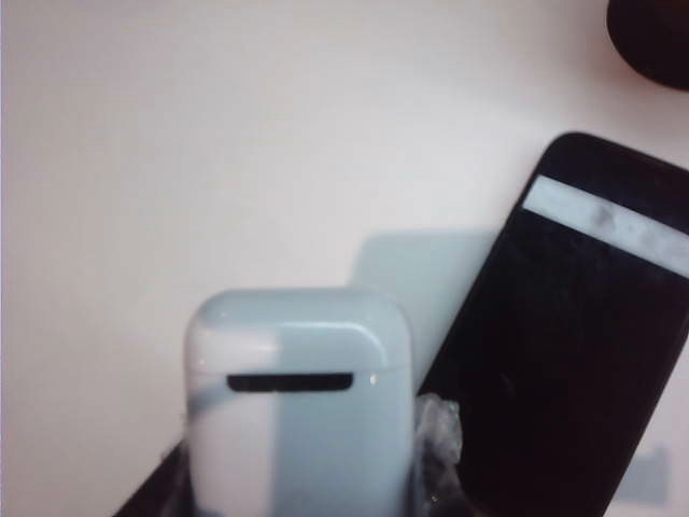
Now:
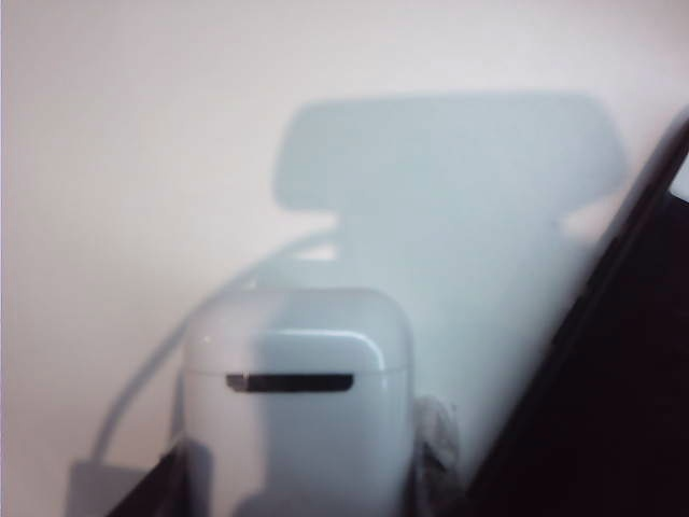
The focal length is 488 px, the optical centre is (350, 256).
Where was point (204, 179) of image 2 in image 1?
[312, 187]
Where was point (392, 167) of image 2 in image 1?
[414, 177]
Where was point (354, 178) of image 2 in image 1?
[394, 183]
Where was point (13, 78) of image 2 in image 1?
[198, 138]
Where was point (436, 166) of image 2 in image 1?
[437, 176]
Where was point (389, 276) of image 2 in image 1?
[414, 230]
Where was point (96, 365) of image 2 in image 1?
[251, 288]
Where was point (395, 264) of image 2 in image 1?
[417, 224]
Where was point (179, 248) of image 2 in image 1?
[299, 223]
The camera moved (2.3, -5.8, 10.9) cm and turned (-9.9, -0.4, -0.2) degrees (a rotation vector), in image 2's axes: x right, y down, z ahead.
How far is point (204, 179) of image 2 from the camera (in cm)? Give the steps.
Same point in image 1: (312, 187)
Lens distortion: small
Without the rotation = (312, 187) rotated by (9.9, 0.4, 0.2) degrees = (314, 98)
Disparity in x = 314 - 204 = 110 px
Pixels from centre = 314 - 350 = -36 px
Depth = (focal length * move right - pixels from centre * move ahead) / disparity = (488 * 2.3 - (-36) * 10.9) / 110 = (1122.4 - (-392.4)) / 110 = 1514.8 / 110 = 13.8 cm
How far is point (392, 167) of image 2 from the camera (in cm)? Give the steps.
Same point in image 1: (414, 177)
Lens distortion: small
Without the rotation = (414, 177) rotated by (9.9, 0.4, 0.2) degrees = (421, 87)
Disparity in y = 87 - 167 = -80 px
Pixels from centre = 87 - 256 = -169 px
Depth = (focal length * move down - pixels from centre * move ahead) / disparity = (488 * (-5.8) - (-169) * 10.9) / (-80) = (-2830.4 - (-1842.1)) / (-80) = -988.3 / (-80) = 12.4 cm
